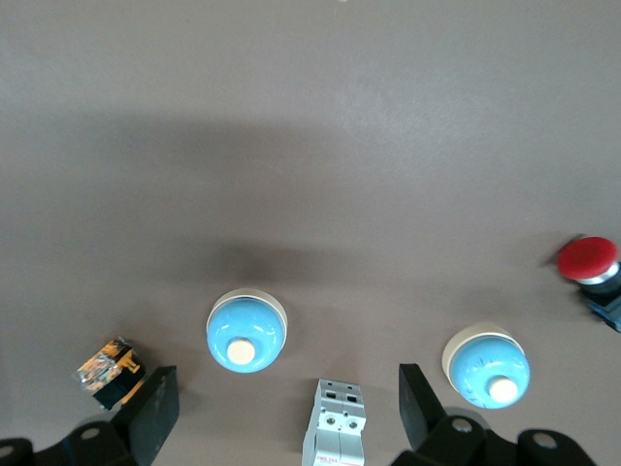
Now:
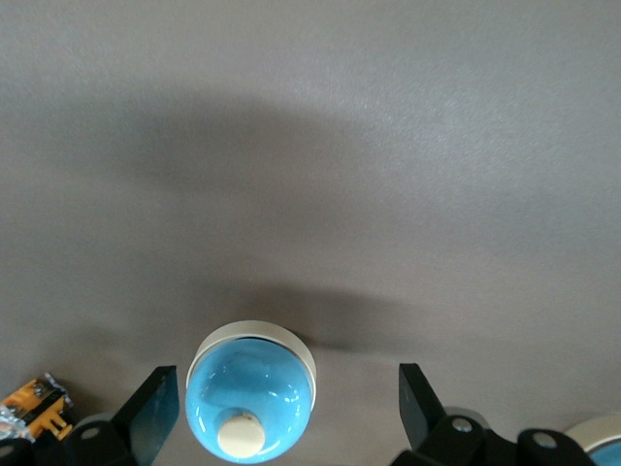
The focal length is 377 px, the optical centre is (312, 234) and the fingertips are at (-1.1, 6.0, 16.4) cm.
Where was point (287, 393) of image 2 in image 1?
[268, 329]
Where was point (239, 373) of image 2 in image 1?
[237, 318]
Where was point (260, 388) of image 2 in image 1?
[250, 326]
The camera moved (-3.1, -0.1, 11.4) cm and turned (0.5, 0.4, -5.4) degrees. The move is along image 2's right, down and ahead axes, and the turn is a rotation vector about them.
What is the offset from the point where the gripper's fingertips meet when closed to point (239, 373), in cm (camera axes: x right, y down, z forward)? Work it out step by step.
Same point in image 1: (237, 318)
Lens distortion: small
Without the rotation = (237, 318) rotated by (-0.5, -0.4, 5.4) degrees = (226, 314)
Shift in y = 314 − 373 = -59 px
Pixels from centre = 314 − 234 = 80 px
Depth = (focal length × move down − pixels from centre × move ahead) / shift = (377 × (-0.1) − 80 × 11.4) / (-59) = (-37.7 − 912) / (-59) = -949.7 / (-59) = 16.1 cm
Right of the camera = (x − centre x) × depth / focal length = (239 − 312) × 16.1 / 377 = -3.1 cm
Down from the camera = (y − centre y) × depth / focal length = (373 − 234) × 16.1 / 377 = 5.9 cm
Offset = (right, down, depth) − fingertips = (-3.1, 5.9, 16.1) − (-1.1, 6.0, 16.4) = (-2.0, -0.1, -0.3) cm
Between the fingers? maybe
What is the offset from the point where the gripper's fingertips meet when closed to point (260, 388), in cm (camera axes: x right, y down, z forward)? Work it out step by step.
Same point in image 1: (250, 326)
Lens distortion: small
Without the rotation = (250, 326) rotated by (-0.5, -0.4, 5.4) degrees = (239, 323)
Shift in y = 323 − 388 = -65 px
Pixels from centre = 323 − 234 = 89 px
Depth = (focal length × move down − pixels from centre × move ahead) / shift = (377 × (-0.1) − 89 × 11.4) / (-65) = (-37.7 − 1014.6) / (-65) = -1052.3 / (-65) = 16.2 cm
Right of the camera = (x − centre x) × depth / focal length = (260 − 312) × 16.2 / 377 = -2.2 cm
Down from the camera = (y − centre y) × depth / focal length = (388 − 234) × 16.2 / 377 = 6.6 cm
Offset = (right, down, depth) − fingertips = (-2.2, 6.6, 16.2) − (-1.1, 6.0, 16.4) = (-1.1, 0.6, -0.2) cm
Between the fingers? yes
